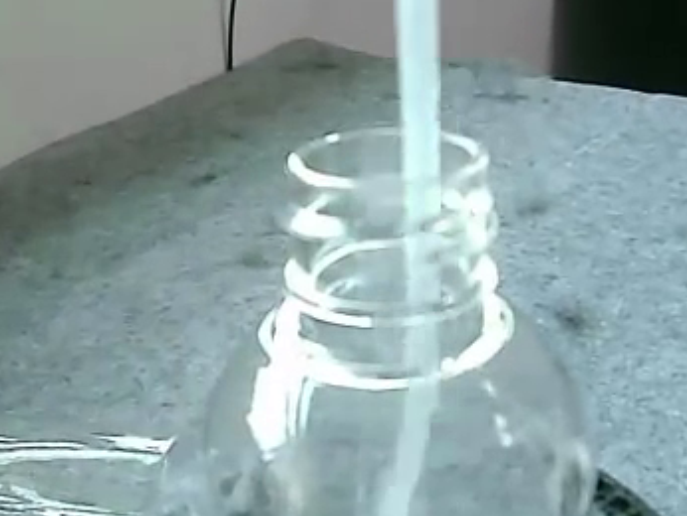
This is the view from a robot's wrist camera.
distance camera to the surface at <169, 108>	64 cm
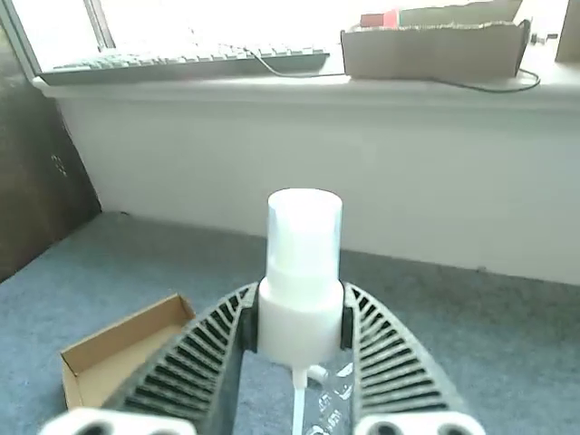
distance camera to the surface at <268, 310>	12 cm
